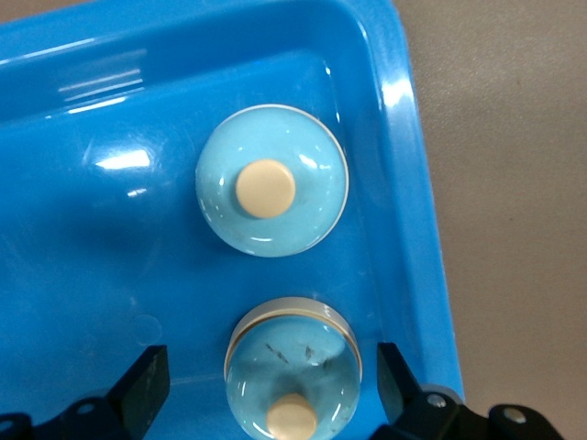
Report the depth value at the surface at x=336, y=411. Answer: 143 millimetres
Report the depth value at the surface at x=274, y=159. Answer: 122 millimetres
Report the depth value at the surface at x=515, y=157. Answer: 161 millimetres
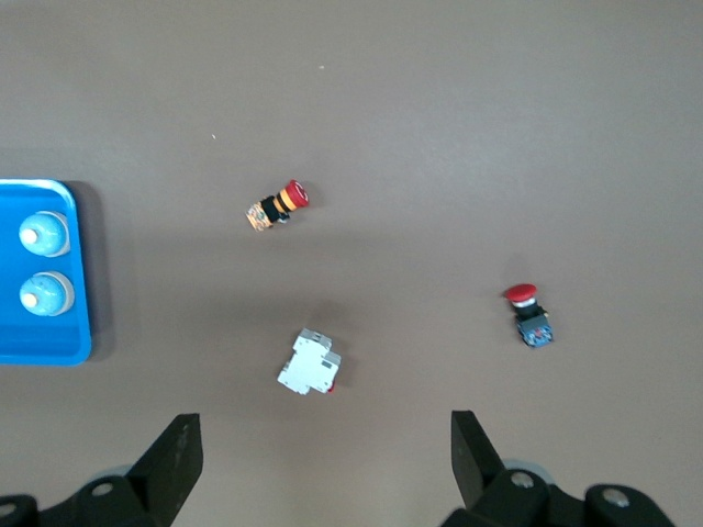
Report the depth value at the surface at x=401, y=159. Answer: 543 millimetres
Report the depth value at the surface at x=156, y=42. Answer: 543 millimetres
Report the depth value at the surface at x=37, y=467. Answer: 679 millimetres
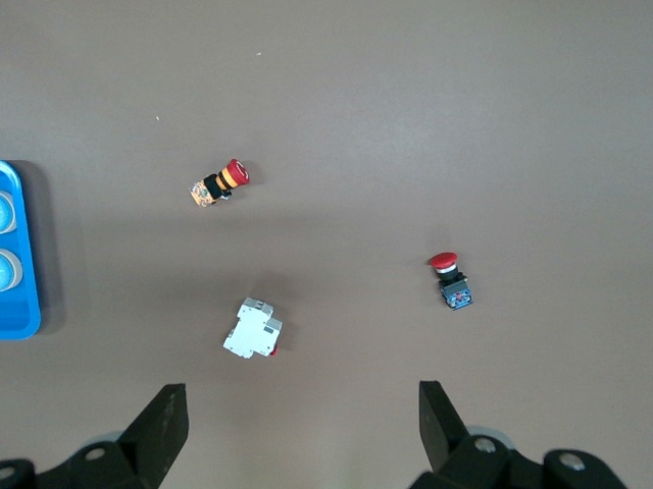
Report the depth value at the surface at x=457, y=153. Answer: 549 millimetres
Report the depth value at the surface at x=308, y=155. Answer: 553 millimetres
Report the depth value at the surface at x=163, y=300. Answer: 598 millimetres
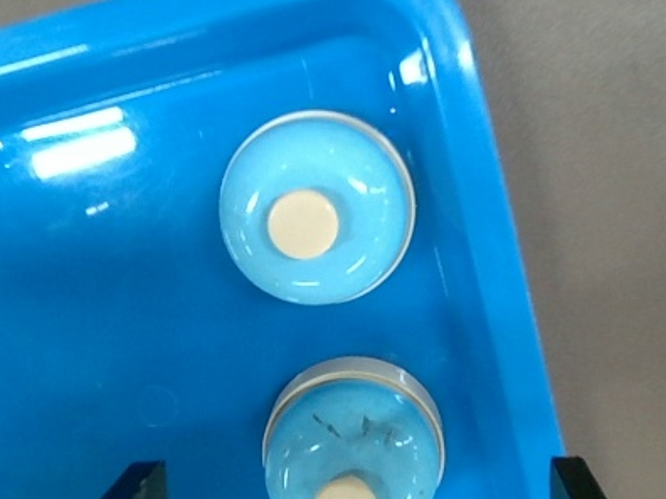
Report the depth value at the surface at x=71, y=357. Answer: 247 millimetres
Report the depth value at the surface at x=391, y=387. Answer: 216 millimetres
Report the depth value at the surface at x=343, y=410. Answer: 208 millimetres
